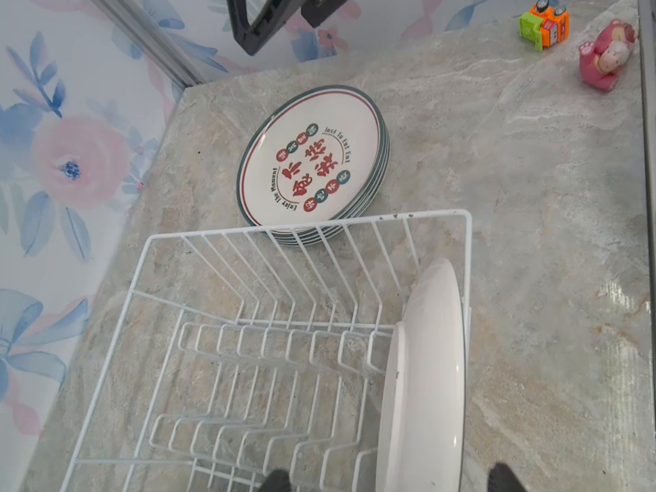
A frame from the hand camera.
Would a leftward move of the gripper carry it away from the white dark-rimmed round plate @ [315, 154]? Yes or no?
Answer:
No
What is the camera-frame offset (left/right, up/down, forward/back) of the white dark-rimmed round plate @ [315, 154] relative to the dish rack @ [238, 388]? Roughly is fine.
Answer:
Right: 8 cm / up: 26 cm / forward: 5 cm
